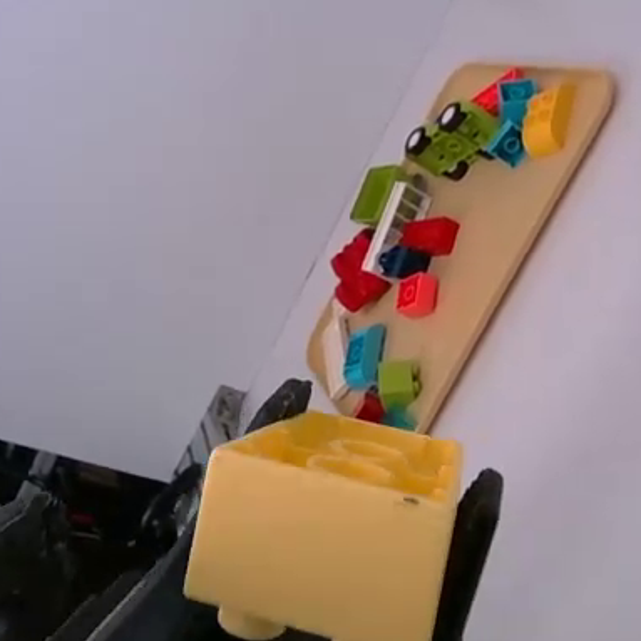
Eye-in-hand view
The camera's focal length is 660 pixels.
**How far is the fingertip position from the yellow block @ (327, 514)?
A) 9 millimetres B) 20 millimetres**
B

